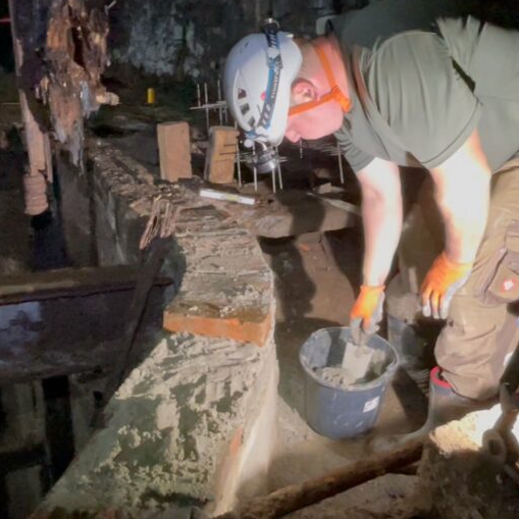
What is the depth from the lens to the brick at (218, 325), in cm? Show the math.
Opposite edges: (162, 323), (273, 326)
Real size across the view ≈ 36.1 cm
Size in the image = √((273 - 162)² + (326 - 323)²) = 111 px
Focal length ≈ 610 px
Depth = focal length · real size / size in the image = 610 · 36.1 / 111 = 198.4 cm
